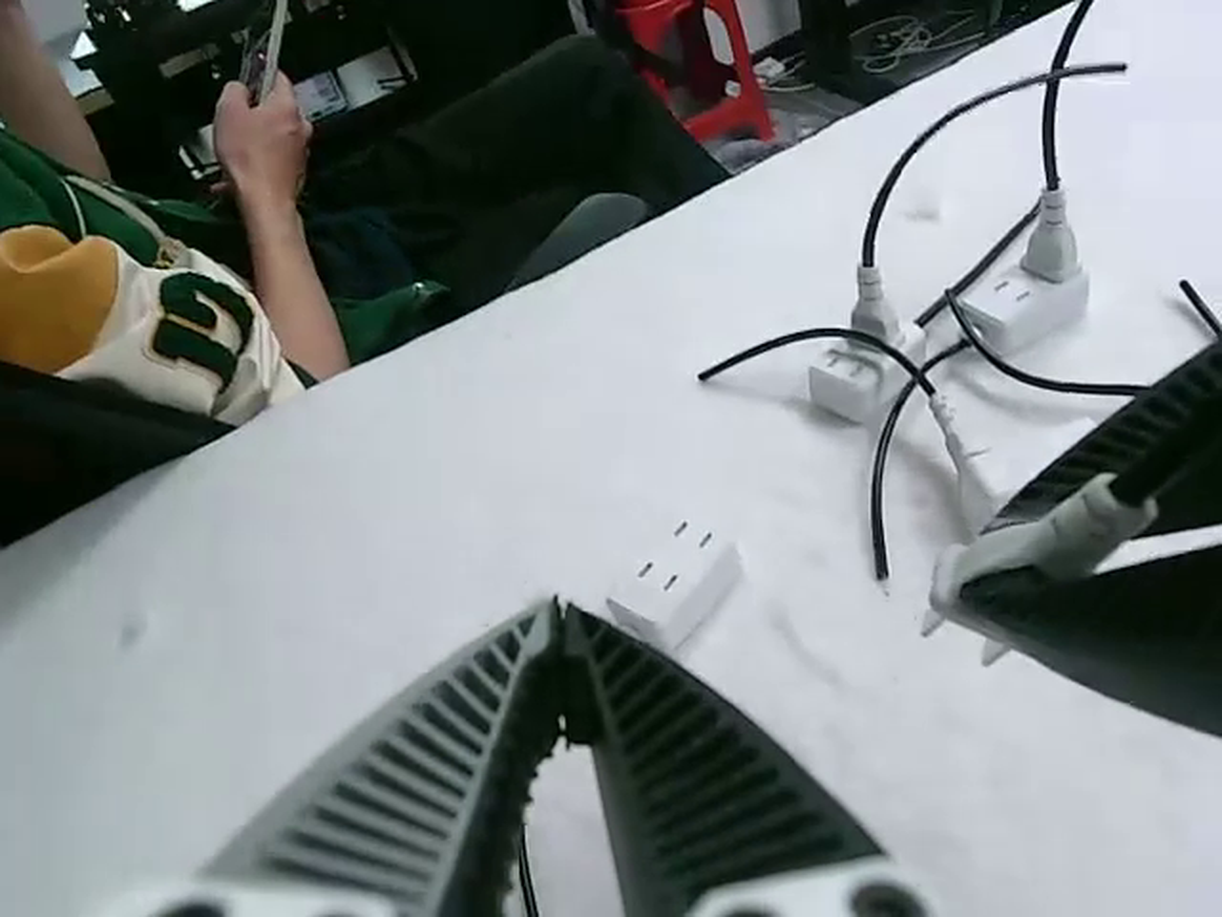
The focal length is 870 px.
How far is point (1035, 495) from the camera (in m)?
0.143
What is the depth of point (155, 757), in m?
0.306
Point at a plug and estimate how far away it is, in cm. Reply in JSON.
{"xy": [680, 581], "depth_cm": 28.3}
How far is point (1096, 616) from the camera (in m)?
0.113
